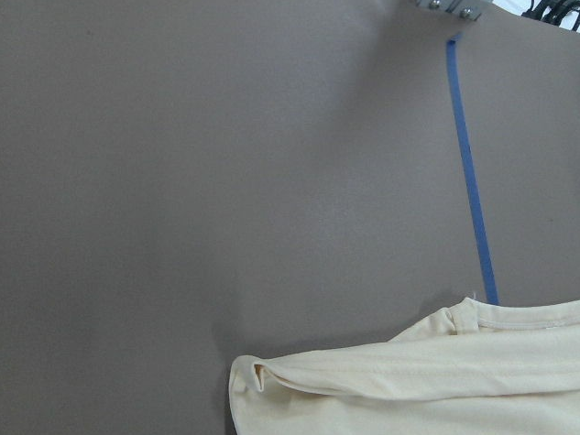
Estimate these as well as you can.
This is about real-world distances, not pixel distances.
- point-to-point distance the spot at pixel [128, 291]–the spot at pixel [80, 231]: 42 millimetres.
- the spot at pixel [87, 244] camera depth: 229 millimetres.
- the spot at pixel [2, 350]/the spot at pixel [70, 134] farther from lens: The spot at pixel [70, 134].
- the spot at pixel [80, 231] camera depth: 230 millimetres.
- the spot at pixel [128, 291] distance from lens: 227 millimetres.
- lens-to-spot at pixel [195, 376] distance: 224 millimetres.
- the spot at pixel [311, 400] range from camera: 233 millimetres.
